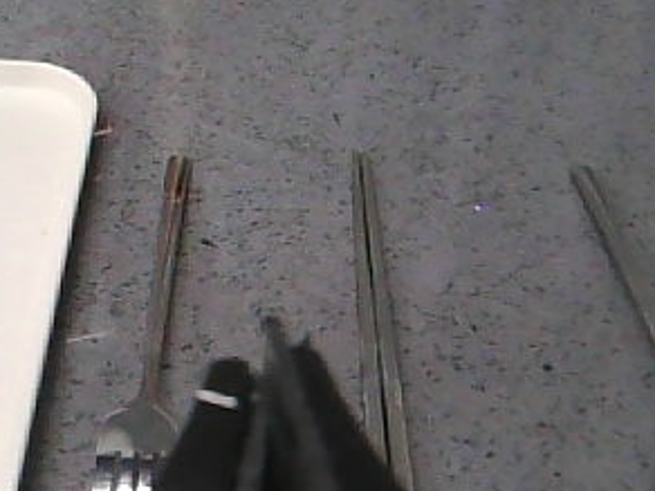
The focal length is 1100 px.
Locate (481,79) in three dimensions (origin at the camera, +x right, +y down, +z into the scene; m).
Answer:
(0.069, -0.075, 0.499)

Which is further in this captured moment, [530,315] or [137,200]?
[137,200]

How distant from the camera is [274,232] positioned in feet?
1.35

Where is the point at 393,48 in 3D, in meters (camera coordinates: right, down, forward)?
(0.031, -0.092, 0.515)

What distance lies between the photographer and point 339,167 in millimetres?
442

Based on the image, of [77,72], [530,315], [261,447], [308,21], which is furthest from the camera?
[308,21]

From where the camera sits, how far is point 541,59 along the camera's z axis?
51.6cm

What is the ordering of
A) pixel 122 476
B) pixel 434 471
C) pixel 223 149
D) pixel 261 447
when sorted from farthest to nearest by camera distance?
pixel 223 149, pixel 434 471, pixel 122 476, pixel 261 447

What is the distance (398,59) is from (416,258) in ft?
0.44

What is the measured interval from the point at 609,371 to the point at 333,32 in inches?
8.75

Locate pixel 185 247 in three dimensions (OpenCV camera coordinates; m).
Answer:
(-0.052, 0.001, 0.400)

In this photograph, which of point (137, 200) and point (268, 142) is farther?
point (268, 142)

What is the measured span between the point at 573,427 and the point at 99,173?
197mm

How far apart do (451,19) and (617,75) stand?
0.08m

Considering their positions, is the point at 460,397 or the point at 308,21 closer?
the point at 460,397

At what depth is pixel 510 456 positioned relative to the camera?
344mm

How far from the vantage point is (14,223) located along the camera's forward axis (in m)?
0.40

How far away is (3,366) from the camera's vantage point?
348 millimetres

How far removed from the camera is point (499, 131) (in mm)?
470

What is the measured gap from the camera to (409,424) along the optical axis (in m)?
0.35

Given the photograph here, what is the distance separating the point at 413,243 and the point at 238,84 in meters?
0.12

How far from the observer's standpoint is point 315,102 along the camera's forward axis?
1.562ft

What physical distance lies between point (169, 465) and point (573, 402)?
287 mm
